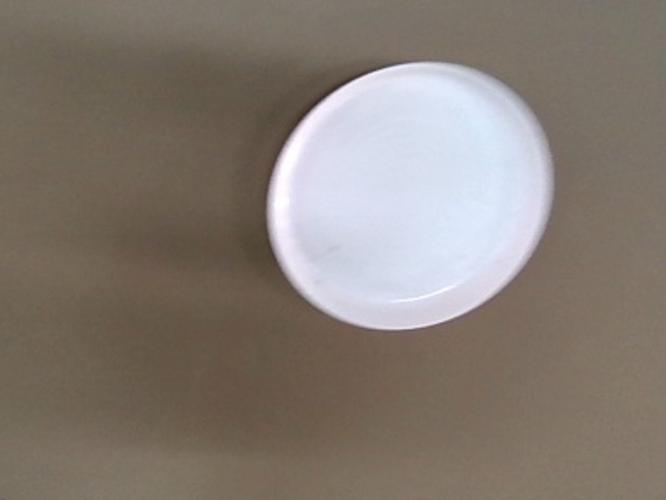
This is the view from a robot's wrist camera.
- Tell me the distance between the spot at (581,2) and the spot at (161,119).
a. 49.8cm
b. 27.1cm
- b
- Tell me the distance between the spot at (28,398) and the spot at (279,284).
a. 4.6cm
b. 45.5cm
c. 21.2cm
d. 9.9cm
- c
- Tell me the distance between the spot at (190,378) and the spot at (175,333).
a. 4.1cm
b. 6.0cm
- a
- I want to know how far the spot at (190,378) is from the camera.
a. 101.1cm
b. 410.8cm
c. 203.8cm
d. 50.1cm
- d
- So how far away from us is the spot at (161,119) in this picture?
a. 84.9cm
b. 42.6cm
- b
